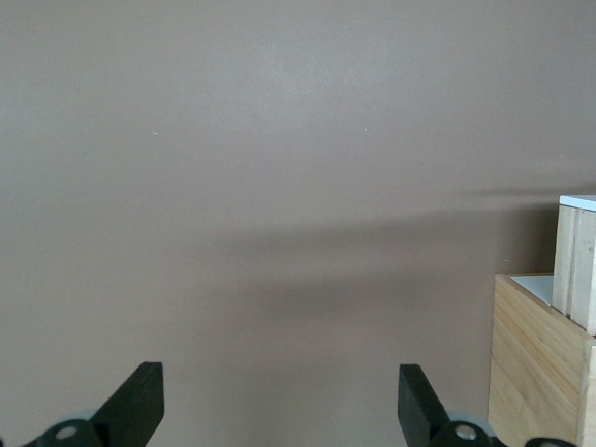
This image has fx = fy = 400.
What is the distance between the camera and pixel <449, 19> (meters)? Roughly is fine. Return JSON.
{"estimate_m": 0.49}
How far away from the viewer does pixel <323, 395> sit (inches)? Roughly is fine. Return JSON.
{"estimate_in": 24}
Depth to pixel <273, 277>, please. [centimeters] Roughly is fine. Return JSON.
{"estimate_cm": 57}
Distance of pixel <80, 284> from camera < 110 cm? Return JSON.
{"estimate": true}
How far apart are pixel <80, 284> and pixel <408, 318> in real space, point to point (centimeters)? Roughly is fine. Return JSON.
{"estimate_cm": 48}
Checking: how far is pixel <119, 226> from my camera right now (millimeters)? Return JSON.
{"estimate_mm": 571}
